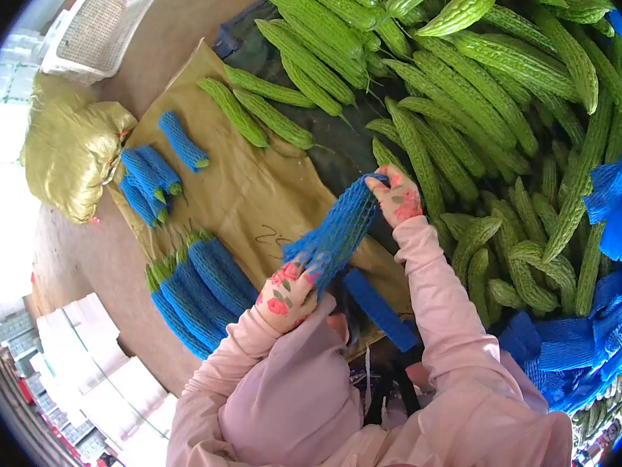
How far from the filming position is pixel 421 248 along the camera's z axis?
0.31 m

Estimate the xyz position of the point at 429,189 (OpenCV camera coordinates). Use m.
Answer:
(0.252, -0.093, 0.457)

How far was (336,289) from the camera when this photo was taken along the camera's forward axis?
513 mm

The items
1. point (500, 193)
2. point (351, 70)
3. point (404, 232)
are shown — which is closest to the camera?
point (404, 232)

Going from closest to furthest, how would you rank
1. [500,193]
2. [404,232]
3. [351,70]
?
[404,232], [351,70], [500,193]

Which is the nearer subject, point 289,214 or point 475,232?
point 475,232

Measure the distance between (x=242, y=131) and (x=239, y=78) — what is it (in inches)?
5.48

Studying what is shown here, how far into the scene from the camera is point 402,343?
0.49 meters

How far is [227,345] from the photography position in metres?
0.31

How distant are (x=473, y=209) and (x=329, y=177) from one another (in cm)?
37.3

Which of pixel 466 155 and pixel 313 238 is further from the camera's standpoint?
pixel 466 155

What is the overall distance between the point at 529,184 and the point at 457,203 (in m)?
0.20

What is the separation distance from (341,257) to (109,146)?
2.710 ft

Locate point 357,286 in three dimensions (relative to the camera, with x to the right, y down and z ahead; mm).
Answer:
(106, 122, 531)

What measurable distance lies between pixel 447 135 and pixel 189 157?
630 millimetres

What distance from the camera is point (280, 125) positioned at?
1.681ft

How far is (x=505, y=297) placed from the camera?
12.82 inches

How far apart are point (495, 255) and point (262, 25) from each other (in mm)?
734

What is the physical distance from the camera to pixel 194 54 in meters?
0.51

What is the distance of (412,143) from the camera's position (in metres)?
0.43

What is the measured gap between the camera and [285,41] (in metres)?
0.40

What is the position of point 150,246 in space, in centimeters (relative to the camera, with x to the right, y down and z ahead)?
(-52.9, 4.7, 65.8)

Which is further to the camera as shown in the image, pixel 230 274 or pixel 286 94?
pixel 230 274
